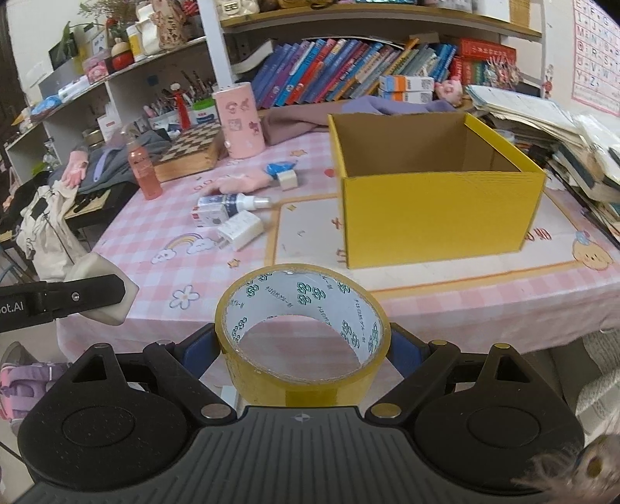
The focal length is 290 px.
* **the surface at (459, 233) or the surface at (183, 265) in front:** the surface at (459, 233)
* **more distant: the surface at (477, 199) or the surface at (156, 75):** the surface at (156, 75)
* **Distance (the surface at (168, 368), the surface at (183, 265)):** 323mm
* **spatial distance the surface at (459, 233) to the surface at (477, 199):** 46mm
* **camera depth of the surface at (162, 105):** 805mm
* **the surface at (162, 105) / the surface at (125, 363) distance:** 1002mm
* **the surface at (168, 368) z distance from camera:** 73mm
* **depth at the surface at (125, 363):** 77mm
